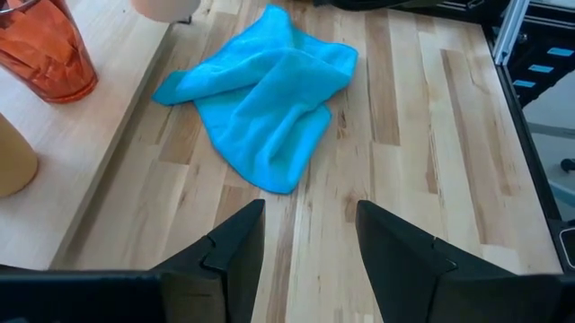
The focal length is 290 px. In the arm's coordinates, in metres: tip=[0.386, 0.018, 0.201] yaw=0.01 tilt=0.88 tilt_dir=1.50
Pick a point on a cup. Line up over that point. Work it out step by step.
Cup: pixel (45, 57)
Where the gripper would land: (280, 290)
Error right in the image ≈ -0.231 m
Error up in the image ≈ 0.182 m
Image right, in the arm's axes = (cos(yaw), sin(yaw)) = (cos(0.01), sin(0.01)) = (1.000, 0.010)
Image up, in the arm's axes = (-sin(yaw), cos(yaw)) = (-0.010, 1.000)
Move = error right × image right + error up × image up = -0.231 × (1.000, 0.010) + 0.182 × (-0.010, 1.000) = (-0.233, 0.180) m
New position = tip + move = (0.386, 0.018) + (-0.233, 0.180) = (0.153, 0.198) m
Distance to move = √((-0.233)² + 0.180²) = 0.294 m
Already lined up (within 0.02 m)? 0.294 ≥ 0.02, so no
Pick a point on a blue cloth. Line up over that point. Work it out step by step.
Blue cloth: pixel (258, 89)
Where the gripper would land: (280, 290)
Error right in the image ≈ -0.036 m
Error up in the image ≈ 0.234 m
Image right, in the arm's axes = (cos(yaw), sin(yaw)) = (cos(0.01), sin(0.01)) = (1.000, 0.010)
Image up, in the arm's axes = (-sin(yaw), cos(yaw)) = (-0.010, 1.000)
Move = error right × image right + error up × image up = -0.036 × (1.000, 0.010) + 0.234 × (-0.010, 1.000) = (-0.038, 0.234) m
New position = tip + move = (0.386, 0.018) + (-0.038, 0.234) = (0.348, 0.252) m
Distance to move = √((-0.038)² + 0.234²) = 0.237 m
Already lined up (within 0.02 m)? 0.237 ≥ 0.02, so no
